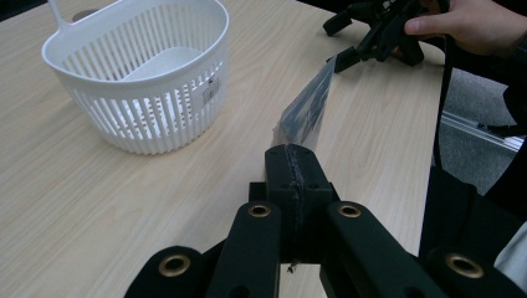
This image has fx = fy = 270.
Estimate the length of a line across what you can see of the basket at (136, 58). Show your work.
Real size ~ 13.1 cm
Edges: (59, 76), (224, 76)
Size in pixels = 224 - 59 = 165 px
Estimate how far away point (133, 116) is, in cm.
21.7
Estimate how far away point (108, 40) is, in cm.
25.7
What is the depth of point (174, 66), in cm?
34.2
